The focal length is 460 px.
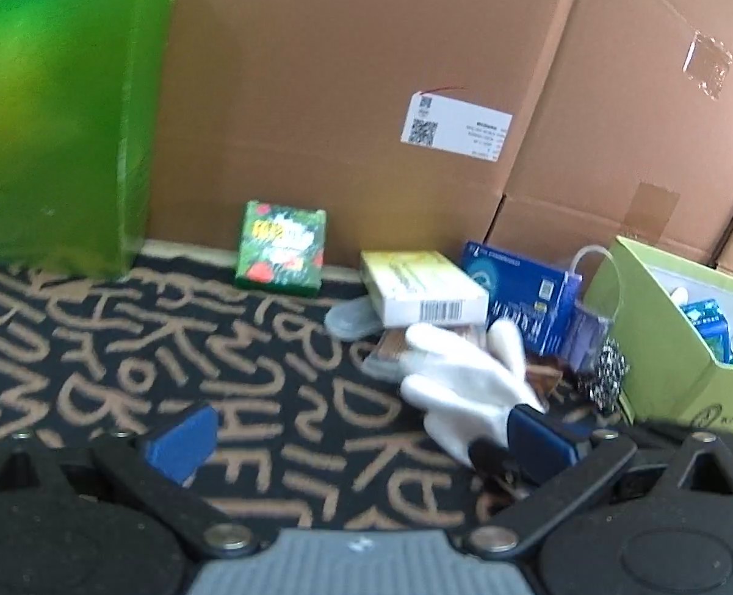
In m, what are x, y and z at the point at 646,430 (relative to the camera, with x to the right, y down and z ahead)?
(0.151, 0.072, 0.203)

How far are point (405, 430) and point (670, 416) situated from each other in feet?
0.65

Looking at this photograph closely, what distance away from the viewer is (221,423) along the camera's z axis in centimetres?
22.0

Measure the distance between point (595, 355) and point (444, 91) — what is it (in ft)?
0.70

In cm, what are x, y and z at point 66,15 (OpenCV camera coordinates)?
(-16.1, -15.2, 16.8)

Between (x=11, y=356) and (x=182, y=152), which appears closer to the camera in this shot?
(x=11, y=356)

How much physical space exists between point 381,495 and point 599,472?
15.2 cm

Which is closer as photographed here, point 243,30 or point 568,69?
point 243,30

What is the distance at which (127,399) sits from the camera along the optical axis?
210 millimetres

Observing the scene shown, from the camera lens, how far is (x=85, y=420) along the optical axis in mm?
191

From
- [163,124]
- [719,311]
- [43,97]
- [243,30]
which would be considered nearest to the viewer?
[43,97]

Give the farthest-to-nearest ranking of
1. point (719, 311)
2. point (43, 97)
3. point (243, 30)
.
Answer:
point (719, 311)
point (243, 30)
point (43, 97)

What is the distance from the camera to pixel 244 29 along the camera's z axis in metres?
0.26

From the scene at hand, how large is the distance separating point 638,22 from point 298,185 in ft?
1.03

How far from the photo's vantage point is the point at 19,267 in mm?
257

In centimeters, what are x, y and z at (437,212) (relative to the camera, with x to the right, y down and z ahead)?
(5.8, -6.9, 36.2)

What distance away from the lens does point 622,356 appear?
1.003 feet

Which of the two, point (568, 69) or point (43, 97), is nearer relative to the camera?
point (43, 97)

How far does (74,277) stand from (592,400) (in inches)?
14.91

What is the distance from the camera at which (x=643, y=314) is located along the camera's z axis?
0.31 metres

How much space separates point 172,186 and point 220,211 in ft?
0.14

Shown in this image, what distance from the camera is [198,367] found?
0.24 metres

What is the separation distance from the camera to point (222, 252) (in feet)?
1.14
